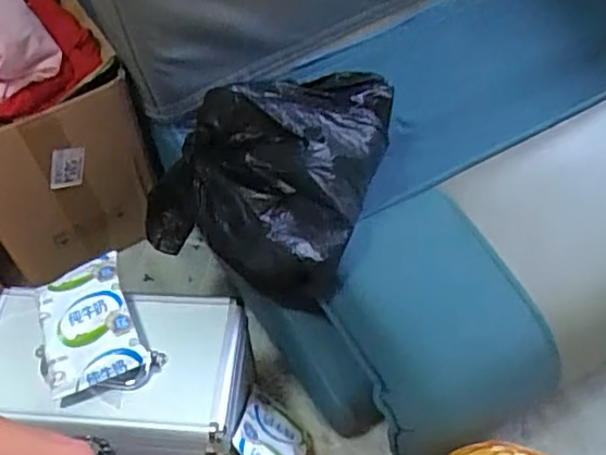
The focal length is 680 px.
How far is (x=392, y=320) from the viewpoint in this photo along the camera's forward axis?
719 mm

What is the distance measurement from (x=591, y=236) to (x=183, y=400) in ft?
1.616

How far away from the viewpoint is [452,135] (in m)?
0.910

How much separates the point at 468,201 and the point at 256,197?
0.862 feet

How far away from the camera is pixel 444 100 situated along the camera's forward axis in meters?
0.945

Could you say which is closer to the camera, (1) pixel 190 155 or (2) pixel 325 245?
(2) pixel 325 245

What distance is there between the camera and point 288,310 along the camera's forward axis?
0.777m

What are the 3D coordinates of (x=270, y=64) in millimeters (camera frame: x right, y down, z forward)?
(-42, -208, 867)

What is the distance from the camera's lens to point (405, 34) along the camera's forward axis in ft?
3.223

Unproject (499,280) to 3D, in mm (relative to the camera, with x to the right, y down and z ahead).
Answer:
(207, 56, 726)

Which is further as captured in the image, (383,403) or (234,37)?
(234,37)

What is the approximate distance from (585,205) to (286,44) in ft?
1.337

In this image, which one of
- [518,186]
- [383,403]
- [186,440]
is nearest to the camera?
[186,440]

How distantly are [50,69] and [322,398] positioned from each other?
512 millimetres

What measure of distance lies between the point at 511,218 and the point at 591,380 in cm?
20.7

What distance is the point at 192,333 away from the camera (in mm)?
702

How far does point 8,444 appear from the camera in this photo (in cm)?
33.4

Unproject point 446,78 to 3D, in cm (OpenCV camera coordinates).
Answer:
(20.1, -20.8, 96.2)

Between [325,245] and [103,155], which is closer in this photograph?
[325,245]

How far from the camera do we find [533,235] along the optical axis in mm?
797

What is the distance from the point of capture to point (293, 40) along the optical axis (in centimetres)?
86.4

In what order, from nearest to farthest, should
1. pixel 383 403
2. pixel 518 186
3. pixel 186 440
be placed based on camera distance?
pixel 186 440 < pixel 383 403 < pixel 518 186

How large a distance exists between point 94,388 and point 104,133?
1.116ft
